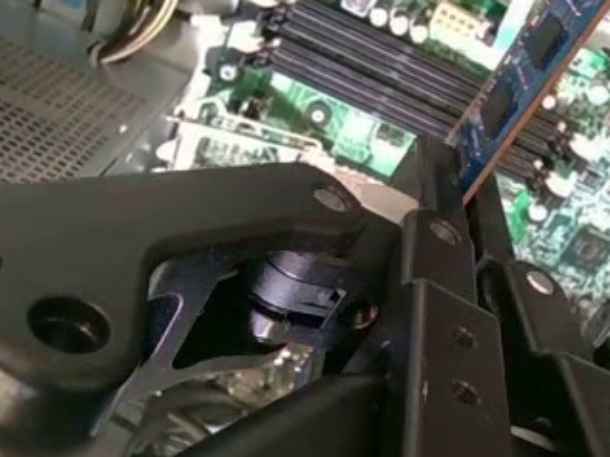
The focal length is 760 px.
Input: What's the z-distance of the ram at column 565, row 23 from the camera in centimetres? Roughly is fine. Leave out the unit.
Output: 13
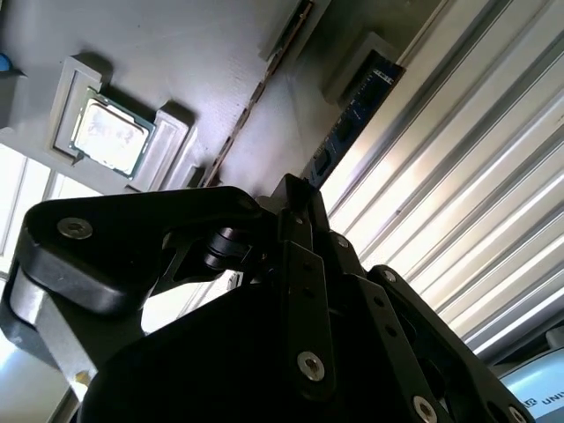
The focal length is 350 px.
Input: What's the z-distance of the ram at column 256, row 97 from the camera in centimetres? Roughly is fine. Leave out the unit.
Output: 18
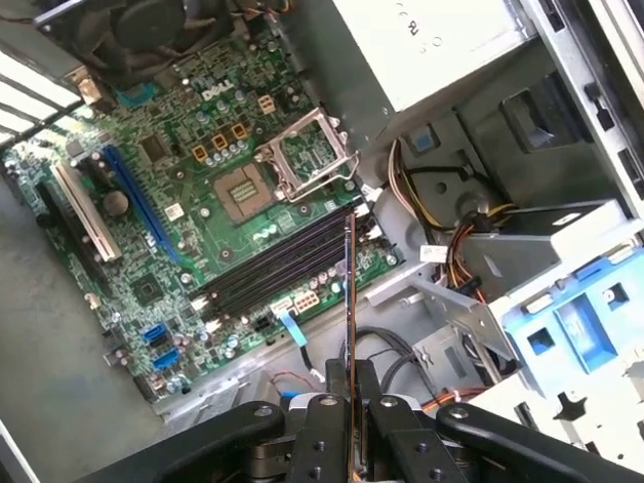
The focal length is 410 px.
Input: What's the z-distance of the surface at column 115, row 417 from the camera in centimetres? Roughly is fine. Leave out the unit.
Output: 30
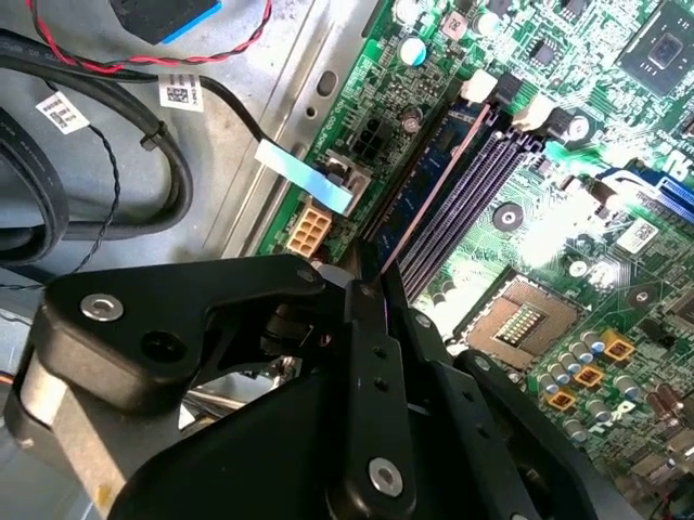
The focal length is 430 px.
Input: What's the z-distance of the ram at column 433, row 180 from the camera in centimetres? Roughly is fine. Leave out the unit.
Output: 14
